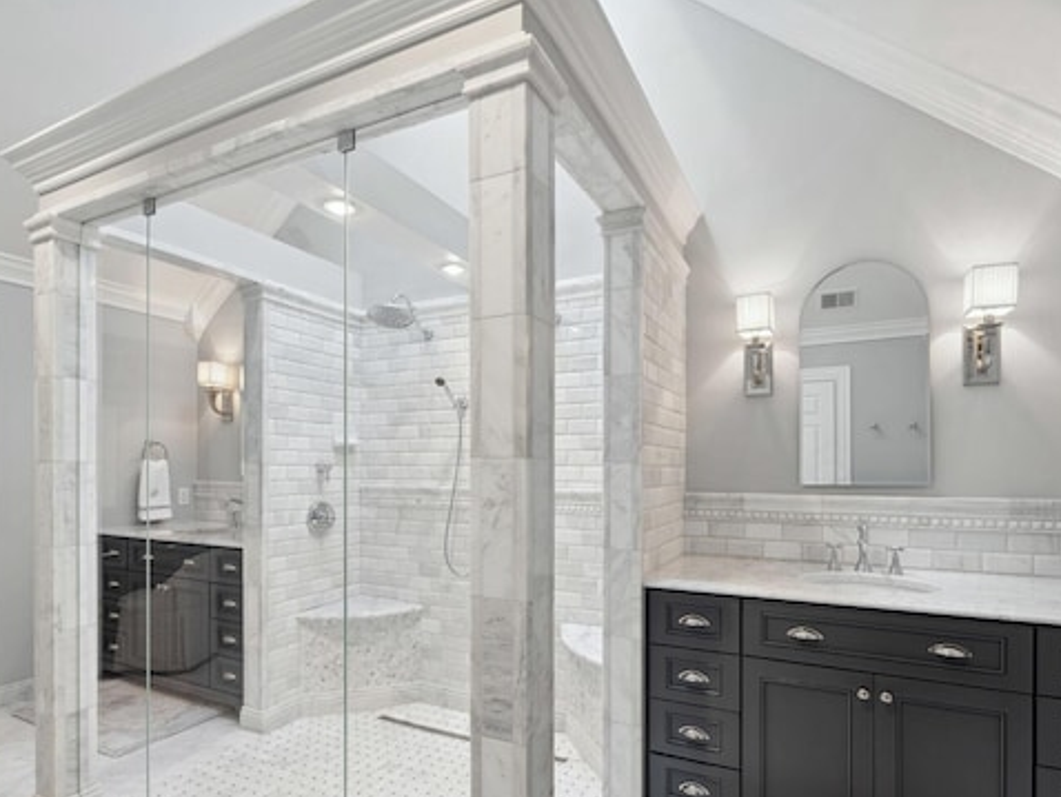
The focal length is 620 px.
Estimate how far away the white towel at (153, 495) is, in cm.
238.9
